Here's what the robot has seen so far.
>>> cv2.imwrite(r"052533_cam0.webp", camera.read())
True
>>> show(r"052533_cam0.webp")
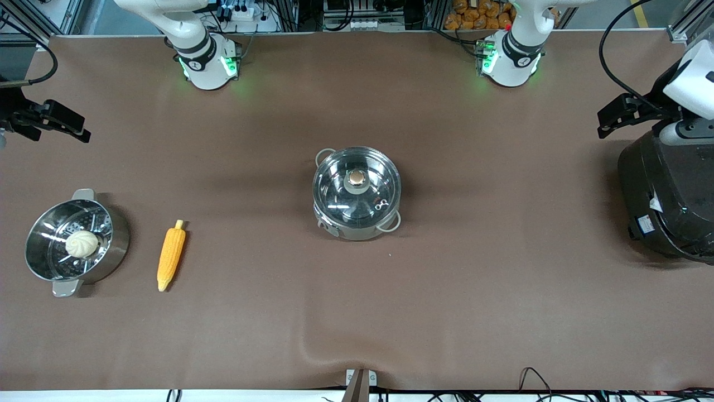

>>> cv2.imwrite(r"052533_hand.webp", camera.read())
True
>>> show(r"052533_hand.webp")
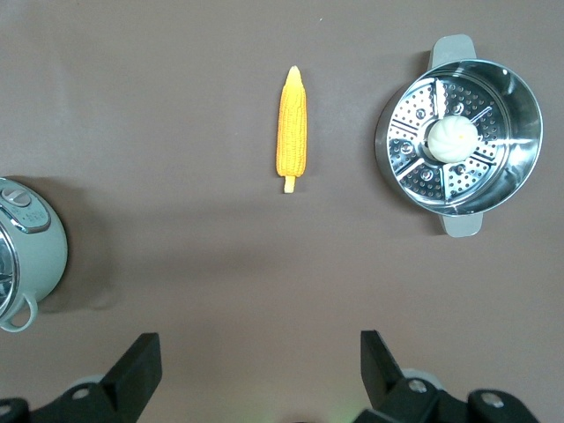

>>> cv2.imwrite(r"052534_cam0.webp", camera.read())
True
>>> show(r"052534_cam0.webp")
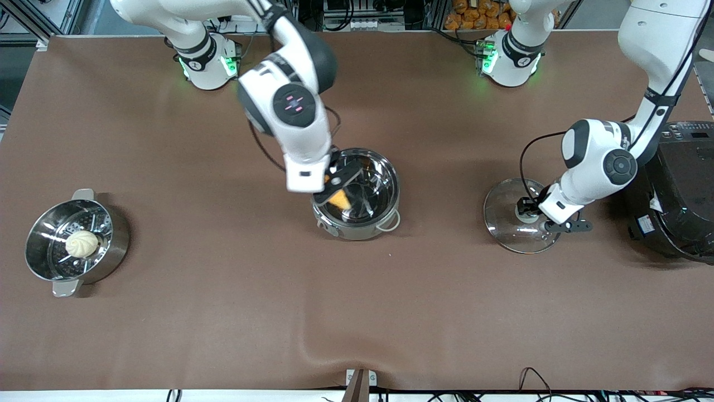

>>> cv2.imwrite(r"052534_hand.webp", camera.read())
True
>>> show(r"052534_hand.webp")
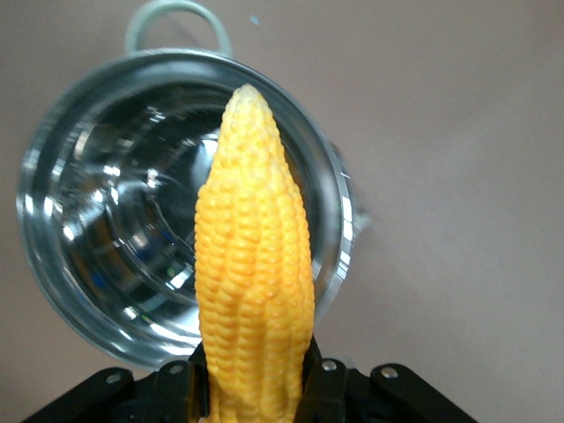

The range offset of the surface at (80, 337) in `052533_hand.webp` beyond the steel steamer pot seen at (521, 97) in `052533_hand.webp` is 13.9 centimeters.
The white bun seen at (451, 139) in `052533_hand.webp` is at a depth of 55.1 centimeters.
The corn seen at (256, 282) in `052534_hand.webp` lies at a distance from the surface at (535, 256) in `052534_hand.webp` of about 39.0 centimeters.
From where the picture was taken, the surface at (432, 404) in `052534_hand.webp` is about 9.4 centimeters away.
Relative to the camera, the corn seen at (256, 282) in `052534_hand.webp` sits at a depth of 11.1 centimeters.
